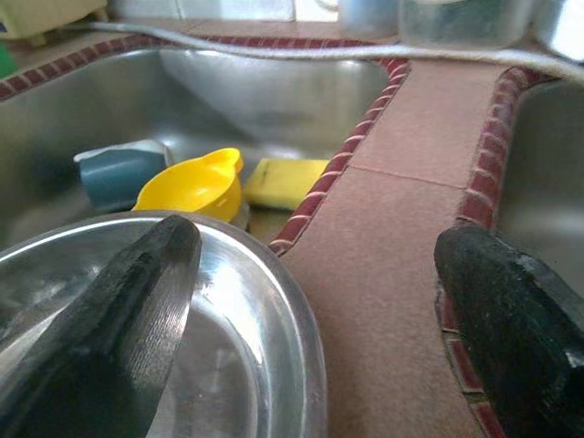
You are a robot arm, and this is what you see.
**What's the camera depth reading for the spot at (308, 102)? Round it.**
40 cm

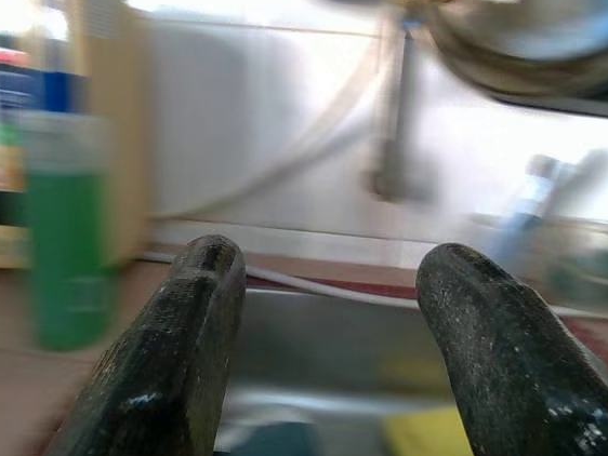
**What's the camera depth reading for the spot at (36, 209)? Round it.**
29 cm

